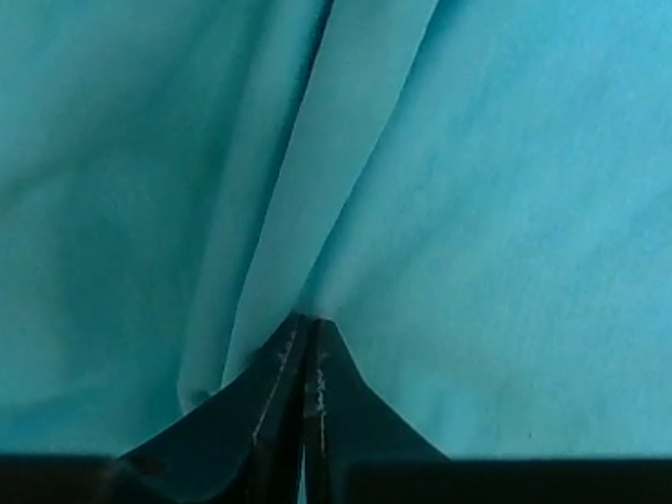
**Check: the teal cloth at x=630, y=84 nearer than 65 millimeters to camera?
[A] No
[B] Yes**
[A]

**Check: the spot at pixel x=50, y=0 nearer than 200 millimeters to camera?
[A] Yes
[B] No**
[A]

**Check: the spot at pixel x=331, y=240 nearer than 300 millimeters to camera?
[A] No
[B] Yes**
[B]

